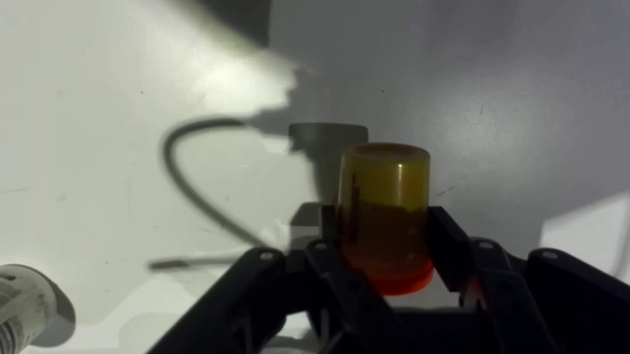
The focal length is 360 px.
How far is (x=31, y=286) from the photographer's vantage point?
0.668 feet

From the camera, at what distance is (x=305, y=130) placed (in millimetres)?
196

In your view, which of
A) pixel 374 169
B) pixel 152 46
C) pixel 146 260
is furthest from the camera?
pixel 146 260

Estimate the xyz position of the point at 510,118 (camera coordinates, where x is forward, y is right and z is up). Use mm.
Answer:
(197, 105, 33)

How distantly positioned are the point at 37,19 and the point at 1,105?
5.0 centimetres

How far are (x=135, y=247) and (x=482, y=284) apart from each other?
19.0 cm

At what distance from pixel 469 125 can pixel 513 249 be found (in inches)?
3.23

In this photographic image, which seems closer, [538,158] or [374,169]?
[374,169]

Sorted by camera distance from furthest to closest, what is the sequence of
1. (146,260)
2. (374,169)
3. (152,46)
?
(146,260) → (152,46) → (374,169)

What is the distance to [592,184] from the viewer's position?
208mm

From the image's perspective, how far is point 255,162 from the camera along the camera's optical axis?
0.200 metres

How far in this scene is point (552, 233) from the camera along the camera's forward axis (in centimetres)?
21.5

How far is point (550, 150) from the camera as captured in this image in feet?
0.662

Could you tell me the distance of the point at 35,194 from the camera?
0.203 meters

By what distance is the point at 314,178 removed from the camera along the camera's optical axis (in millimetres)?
203

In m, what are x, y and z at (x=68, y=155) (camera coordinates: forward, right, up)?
(0.197, -0.136, 0.013)

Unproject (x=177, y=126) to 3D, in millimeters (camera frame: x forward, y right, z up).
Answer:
(195, -75, 28)

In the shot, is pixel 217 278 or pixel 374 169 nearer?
pixel 374 169

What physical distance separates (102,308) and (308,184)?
149 millimetres

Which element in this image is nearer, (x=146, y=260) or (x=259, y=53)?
(x=259, y=53)

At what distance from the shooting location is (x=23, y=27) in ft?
0.593

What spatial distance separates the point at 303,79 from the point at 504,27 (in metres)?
0.106

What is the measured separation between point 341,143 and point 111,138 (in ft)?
0.409
